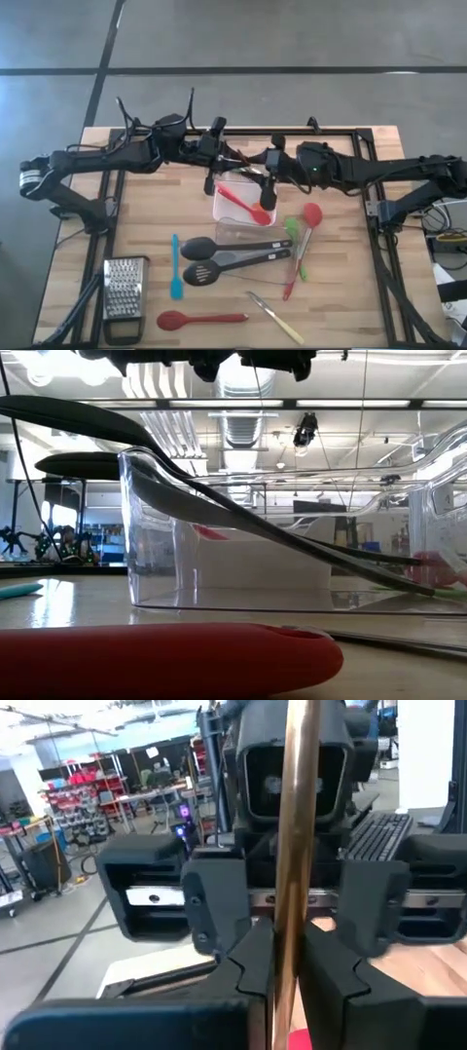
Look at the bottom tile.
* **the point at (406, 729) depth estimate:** 3.3 m
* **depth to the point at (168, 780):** 4.9 m
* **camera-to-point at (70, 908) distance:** 3.4 m
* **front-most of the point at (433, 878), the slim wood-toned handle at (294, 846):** The slim wood-toned handle at (294, 846)
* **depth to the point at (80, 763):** 4.7 m
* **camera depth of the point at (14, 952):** 2.8 m
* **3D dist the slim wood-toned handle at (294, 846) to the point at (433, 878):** 0.1 m
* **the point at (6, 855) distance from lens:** 3.8 m
